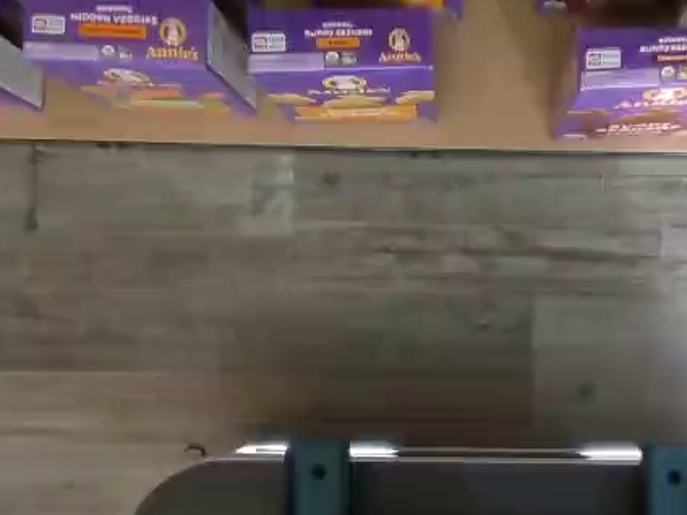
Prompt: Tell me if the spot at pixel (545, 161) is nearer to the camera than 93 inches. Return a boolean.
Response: true

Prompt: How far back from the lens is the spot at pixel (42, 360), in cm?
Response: Estimated at 103.7 centimeters.

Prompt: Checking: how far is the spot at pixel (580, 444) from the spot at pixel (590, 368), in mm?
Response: Best guess: 78 millimeters.

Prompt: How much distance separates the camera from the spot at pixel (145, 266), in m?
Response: Its depth is about 1.028 meters.

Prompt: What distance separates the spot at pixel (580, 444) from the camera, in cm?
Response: About 96.7 centimeters from the camera.

